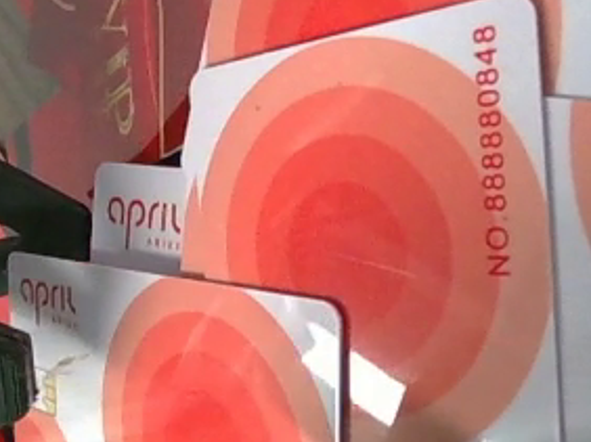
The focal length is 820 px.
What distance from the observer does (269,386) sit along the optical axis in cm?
11.5

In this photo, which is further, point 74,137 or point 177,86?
point 74,137

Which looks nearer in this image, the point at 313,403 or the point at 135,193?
the point at 313,403

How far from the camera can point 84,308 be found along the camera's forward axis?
146mm

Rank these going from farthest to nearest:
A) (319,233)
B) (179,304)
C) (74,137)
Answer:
(74,137)
(179,304)
(319,233)

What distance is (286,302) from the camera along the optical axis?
11.2 cm

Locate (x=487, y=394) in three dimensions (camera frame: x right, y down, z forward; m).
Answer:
(0.021, 0.019, 0.090)

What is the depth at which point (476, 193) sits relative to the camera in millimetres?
91

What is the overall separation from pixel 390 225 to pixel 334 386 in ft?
0.08

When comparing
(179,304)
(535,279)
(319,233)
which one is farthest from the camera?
(179,304)

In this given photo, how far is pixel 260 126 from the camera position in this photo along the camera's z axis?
0.378ft

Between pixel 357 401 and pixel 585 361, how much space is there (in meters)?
0.03

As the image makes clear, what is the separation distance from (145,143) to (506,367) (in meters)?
0.08

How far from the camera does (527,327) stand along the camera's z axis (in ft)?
0.28

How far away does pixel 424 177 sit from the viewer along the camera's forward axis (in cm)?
9.6

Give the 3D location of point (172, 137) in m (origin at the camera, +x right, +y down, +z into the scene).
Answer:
(-0.020, -0.014, 0.136)

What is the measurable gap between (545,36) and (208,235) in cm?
5.9

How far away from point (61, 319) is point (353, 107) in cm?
7.7

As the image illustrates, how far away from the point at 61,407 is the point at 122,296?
0.03 m

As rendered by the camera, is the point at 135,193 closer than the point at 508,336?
No

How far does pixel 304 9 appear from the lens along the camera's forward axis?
0.11 meters

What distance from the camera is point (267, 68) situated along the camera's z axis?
0.374 ft

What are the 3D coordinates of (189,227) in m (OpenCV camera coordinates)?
(-0.017, 0.001, 0.128)
